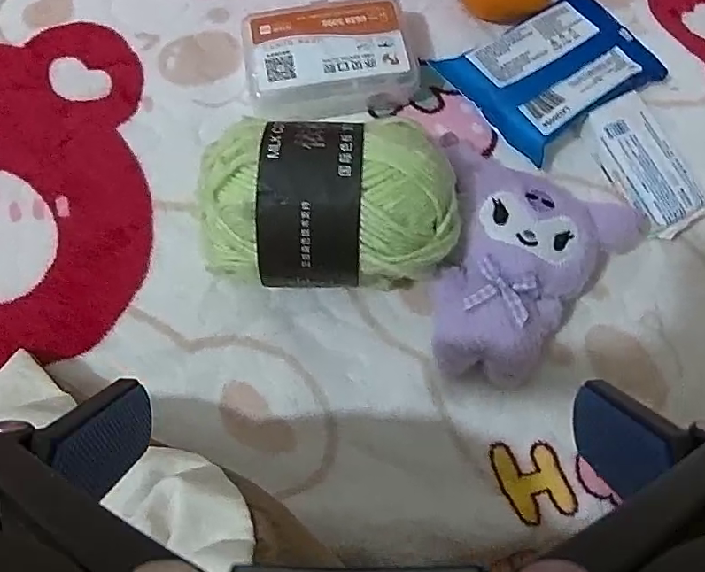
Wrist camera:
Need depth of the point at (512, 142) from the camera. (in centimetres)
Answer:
Roughly 33.1 cm
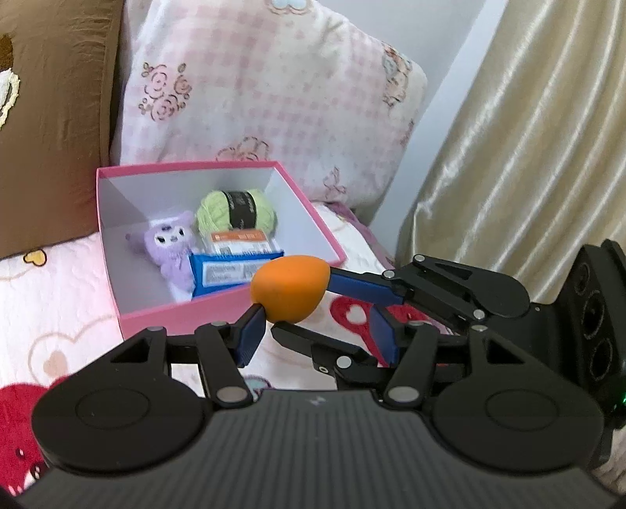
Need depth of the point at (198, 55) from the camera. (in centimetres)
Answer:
Roughly 28.2 cm
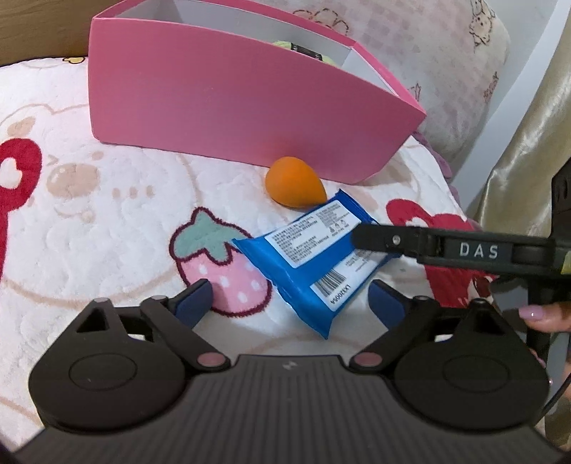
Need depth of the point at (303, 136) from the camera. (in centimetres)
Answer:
Roughly 21.8 cm
